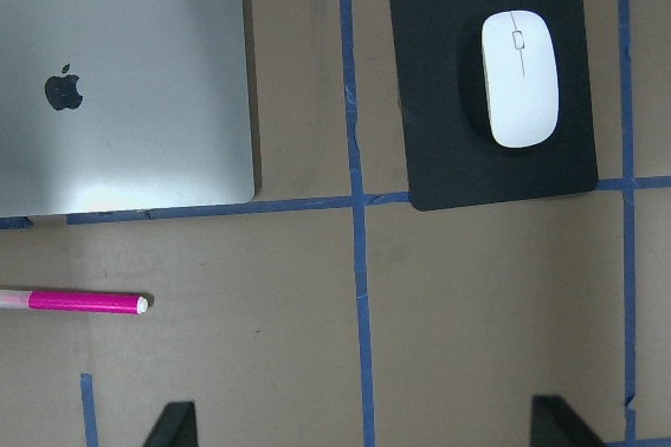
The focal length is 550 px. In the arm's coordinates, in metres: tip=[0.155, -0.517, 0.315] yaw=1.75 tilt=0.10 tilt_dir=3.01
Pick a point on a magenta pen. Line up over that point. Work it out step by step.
Magenta pen: pixel (134, 304)
Where the gripper would land: (326, 277)
Error right in the image ≈ -0.163 m
Error up in the image ≈ -0.018 m
Image right, in the arm's axes = (cos(yaw), sin(yaw)) = (cos(1.75), sin(1.75)) = (-0.178, 0.984)
Image up, in the arm's axes = (-sin(yaw), cos(yaw)) = (-0.984, -0.178)
Move = error right × image right + error up × image up = -0.163 × (-0.178, 0.984) + (-0.018) × (-0.984, -0.178) = (0.047, -0.157) m
New position = tip + move = (0.155, -0.517) + (0.047, -0.157) = (0.202, -0.674) m
Length of the move = √(0.047² + (-0.157)²) = 0.164 m
Lined up before the move (within 0.02 m)? 0.164 ≥ 0.02, so no
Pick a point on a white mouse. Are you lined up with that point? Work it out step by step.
White mouse: pixel (518, 47)
Where the gripper would land: (326, 277)
Error right in the image ≈ 0.156 m
Error up in the image ≈ 0.184 m
Image right, in the arm's axes = (cos(yaw), sin(yaw)) = (cos(1.75), sin(1.75)) = (-0.178, 0.984)
Image up, in the arm's axes = (-sin(yaw), cos(yaw)) = (-0.984, -0.178)
Move = error right × image right + error up × image up = 0.156 × (-0.178, 0.984) + 0.184 × (-0.984, -0.178) = (-0.209, 0.121) m
New position = tip + move = (0.155, -0.517) + (-0.209, 0.121) = (-0.054, -0.396) m
Length of the move = √((-0.209)² + 0.121²) = 0.241 m
Lined up (within 0.02 m)? 0.241 ≥ 0.02, so no
